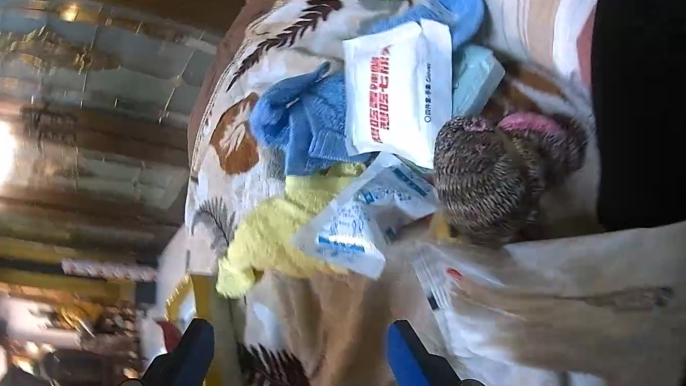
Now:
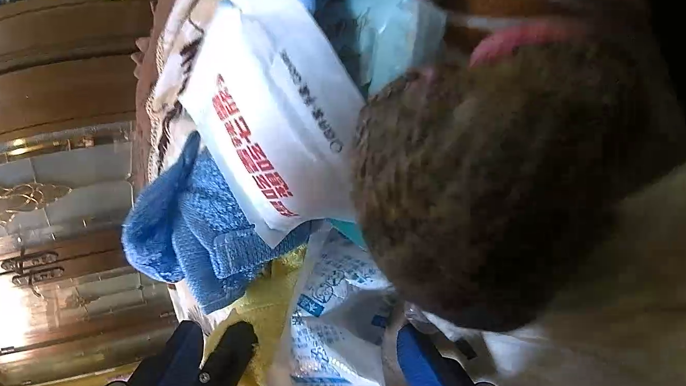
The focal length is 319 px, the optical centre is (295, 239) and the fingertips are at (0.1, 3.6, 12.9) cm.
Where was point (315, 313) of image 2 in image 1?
[368, 201]
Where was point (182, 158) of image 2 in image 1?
[316, 75]
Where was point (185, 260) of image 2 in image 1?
[294, 132]
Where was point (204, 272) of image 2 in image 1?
[302, 146]
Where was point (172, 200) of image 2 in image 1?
[298, 95]
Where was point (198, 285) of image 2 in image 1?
[294, 152]
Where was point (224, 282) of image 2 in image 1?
[309, 159]
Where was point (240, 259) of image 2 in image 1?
[327, 150]
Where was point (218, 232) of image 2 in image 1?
[324, 127]
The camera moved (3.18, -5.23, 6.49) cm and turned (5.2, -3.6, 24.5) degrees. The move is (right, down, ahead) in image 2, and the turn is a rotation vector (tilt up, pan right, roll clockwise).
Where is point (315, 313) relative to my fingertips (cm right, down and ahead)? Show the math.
In image 1: (368, 201)
Lens distortion: small
Without the rotation = (368, 201) rotated by (-5.2, 3.6, -24.5) degrees = (371, 198)
Parallax in y = 198 - 313 = -115 px
Pixels from centre = 198 - 239 = -41 px
Depth = (focal length * move down - pixels from centre * move ahead) / parallax = (319 * (-5.23) - (-41) * 6.49) / (-115) = (-1668.37 - (-266.09)) / (-115) = -1402.28 / (-115) = 12.2 cm
Right of the camera = (x - centre x) * depth / focal length = (315 - 295) * 12.2 / 319 = 0.8 cm
Down from the camera = (y - centre y) * depth / focal length = (313 - 239) * 12.2 / 319 = 2.8 cm
From the fingertips = (right, down, depth) - fingertips = (0.8, 2.8, 12.2) - (0.1, 3.6, 12.9) = (0.7, -0.8, -0.7) cm
Would closing now pinch that exact spot? yes
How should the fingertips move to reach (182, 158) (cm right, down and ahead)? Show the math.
In image 1: (316, 75)
Lens distortion: noticeable, but triangulation still works here
Without the rotation = (316, 75) rotated by (-5.2, 3.6, -24.5) degrees = (273, 111)
Parallax in x = 273 - 182 = 91 px
Pixels from centre = 273 - 295 = -22 px
Depth = (focal length * move right - pixels from centre * move ahead) / parallax = (319 * 3.18 - (-22) * 6.49) / 91 = (1014.42 - (-142.78)) / 91 = 1157.2 / 91 = 12.7 cm
Right of the camera ~ -4.8 cm
Down from the camera ~ -3.4 cm
From the fingertips = (right, down, depth) - fingertips = (-4.8, -3.4, 12.7) - (0.1, 3.6, 12.9) = (-4.9, -7.0, -0.2) cm
Would closing now pinch that exact spot? no
